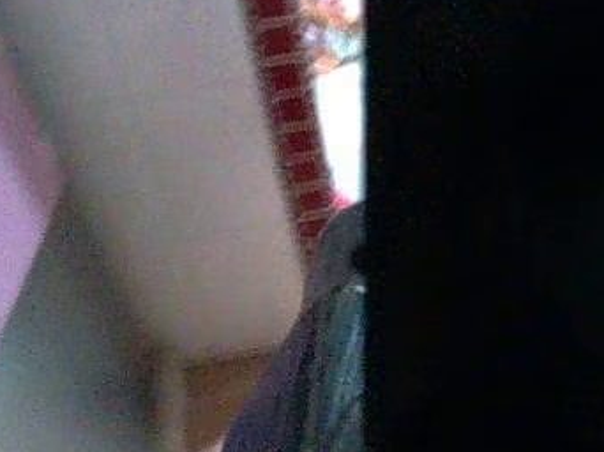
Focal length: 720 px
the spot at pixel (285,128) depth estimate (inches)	40
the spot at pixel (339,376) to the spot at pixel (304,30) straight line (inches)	36
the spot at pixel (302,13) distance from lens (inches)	37
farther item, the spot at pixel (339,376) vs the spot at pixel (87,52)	spot at pixel (87,52)
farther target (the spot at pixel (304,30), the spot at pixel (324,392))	spot at pixel (304,30)
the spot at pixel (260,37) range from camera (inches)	37
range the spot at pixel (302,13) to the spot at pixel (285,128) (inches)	6
